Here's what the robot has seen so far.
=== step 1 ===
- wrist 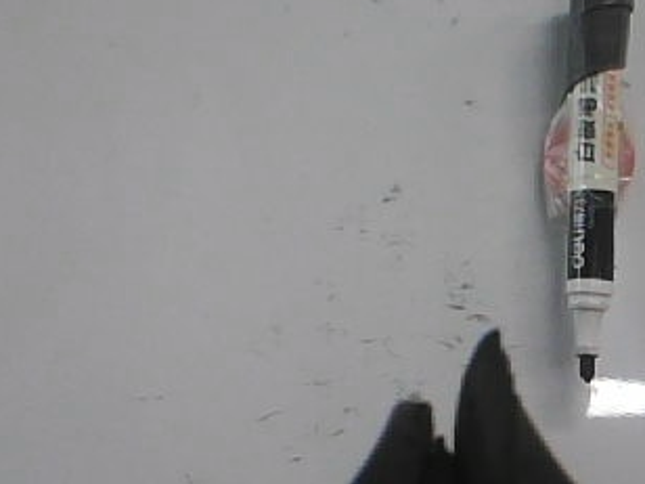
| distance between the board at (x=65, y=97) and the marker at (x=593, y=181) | 18.3 cm |
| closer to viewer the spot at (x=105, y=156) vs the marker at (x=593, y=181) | The marker at (x=593, y=181) |
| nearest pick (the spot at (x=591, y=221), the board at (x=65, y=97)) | The spot at (x=591, y=221) |
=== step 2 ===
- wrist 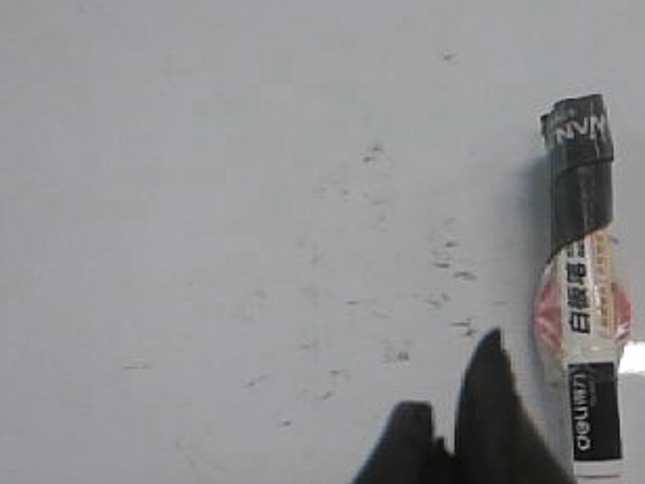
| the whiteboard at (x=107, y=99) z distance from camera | 35.8 cm |
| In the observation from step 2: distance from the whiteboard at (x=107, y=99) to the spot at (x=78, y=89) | 1.1 cm |
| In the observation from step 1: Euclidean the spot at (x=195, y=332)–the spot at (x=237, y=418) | 3.1 cm |
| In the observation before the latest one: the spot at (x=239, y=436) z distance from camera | 33.6 cm |
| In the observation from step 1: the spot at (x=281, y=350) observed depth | 33.9 cm |
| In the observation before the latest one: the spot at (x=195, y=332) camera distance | 34.5 cm |
